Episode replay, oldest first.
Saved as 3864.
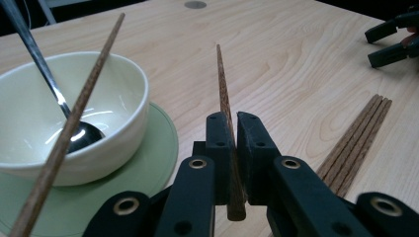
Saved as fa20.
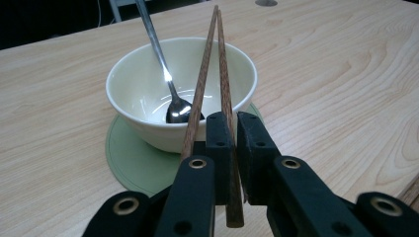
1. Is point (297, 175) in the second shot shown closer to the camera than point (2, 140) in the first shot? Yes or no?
Yes.
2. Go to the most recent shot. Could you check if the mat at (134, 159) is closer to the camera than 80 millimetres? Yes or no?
No.
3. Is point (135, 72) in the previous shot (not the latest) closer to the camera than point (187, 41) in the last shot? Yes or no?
Yes.
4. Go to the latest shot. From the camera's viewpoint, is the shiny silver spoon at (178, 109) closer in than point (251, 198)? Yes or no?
No.
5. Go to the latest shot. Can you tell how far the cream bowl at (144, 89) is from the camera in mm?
Around 215 millimetres.
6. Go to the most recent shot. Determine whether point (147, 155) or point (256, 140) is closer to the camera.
Point (256, 140).
